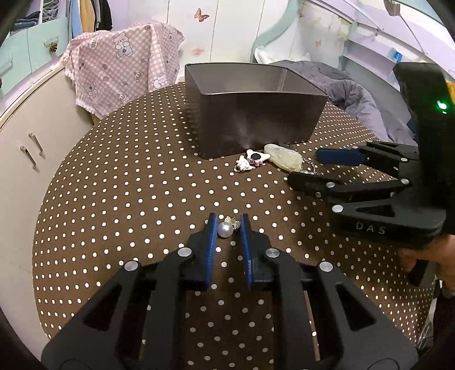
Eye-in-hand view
How long is it, the pale green pendant, in centimetres? 4.0 cm
How far is the grey metal box from me, looking through this camera, in centimetres? 15.2 cm
Of the pink checked cloth and the pale green pendant, which is a longer way from the camera? The pink checked cloth
